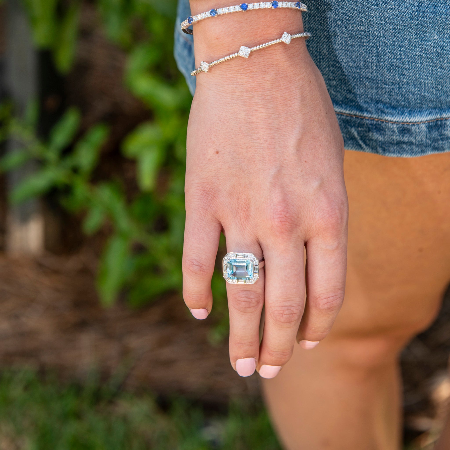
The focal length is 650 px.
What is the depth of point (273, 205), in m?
0.29
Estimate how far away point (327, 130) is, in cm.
29.5
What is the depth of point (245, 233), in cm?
29.3
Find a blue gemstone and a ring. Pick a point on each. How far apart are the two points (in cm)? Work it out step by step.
Blue gemstone: at (240, 269), depth ≈ 29.1 cm
Ring: at (241, 268), depth ≈ 29.1 cm
Offset across the image ≈ 0.1 cm
Depth offset = 29.1 - 29.1 = 0.0 cm
Distance = √(offset across the image² + depth offset²) = √(0.1² + 0.0²) = 0.1 cm
